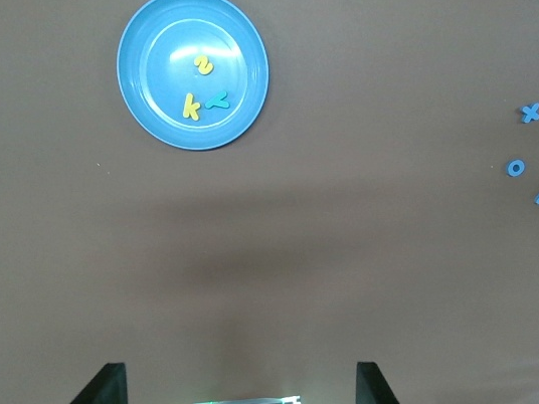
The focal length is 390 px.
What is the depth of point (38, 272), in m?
0.60
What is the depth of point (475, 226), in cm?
61.4
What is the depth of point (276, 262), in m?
0.62
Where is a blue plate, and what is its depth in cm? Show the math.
Location: (160, 77)
Opposite edges: (117, 70), (268, 70)
Apparent size = 268 - 117 = 151 px
Physical size ≈ 19.8 cm
Depth = focal length * physical size / apparent size = 390 * 19.8 / 151 = 51.1 cm
